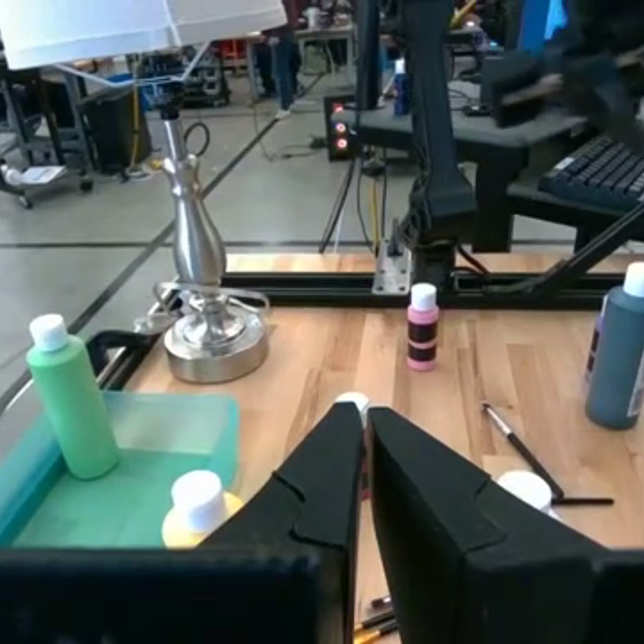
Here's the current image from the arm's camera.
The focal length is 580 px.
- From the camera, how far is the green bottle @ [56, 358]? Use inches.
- 15.9 in
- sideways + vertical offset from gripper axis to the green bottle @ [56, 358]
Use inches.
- Left by 7.4 in; down by 4.1 in
